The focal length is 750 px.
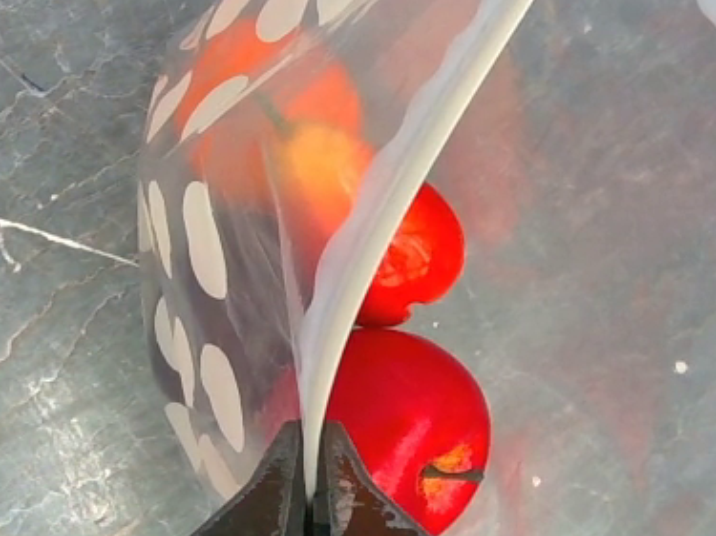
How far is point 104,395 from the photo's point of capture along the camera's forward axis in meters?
0.33

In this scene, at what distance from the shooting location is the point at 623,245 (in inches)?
15.16

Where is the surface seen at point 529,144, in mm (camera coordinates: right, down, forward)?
(83, -60, 375)

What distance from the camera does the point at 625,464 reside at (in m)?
0.38

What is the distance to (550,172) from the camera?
37.7 cm

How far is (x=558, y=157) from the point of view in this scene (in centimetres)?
37.8

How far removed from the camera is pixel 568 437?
37.6 cm

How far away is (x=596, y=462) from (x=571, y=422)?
0.084 feet

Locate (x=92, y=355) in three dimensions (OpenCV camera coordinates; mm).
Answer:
(-118, 39, 325)

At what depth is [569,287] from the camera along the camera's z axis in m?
0.38

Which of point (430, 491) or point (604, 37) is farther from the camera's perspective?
point (604, 37)

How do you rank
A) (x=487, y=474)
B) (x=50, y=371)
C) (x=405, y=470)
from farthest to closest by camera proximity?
(x=487, y=474) > (x=50, y=371) > (x=405, y=470)

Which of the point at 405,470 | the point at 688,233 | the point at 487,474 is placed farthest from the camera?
the point at 688,233

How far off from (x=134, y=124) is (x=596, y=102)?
0.22 metres

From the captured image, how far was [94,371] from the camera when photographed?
325 mm

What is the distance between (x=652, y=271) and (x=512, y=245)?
0.255 feet

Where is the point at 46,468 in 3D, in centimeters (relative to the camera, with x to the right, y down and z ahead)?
(-13.9, 8.9, 31.8)

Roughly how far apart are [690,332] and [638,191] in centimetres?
7.9

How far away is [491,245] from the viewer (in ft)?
1.21

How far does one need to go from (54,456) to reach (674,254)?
32.0cm

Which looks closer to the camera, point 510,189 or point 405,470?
point 405,470

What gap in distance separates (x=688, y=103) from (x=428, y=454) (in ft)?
0.83
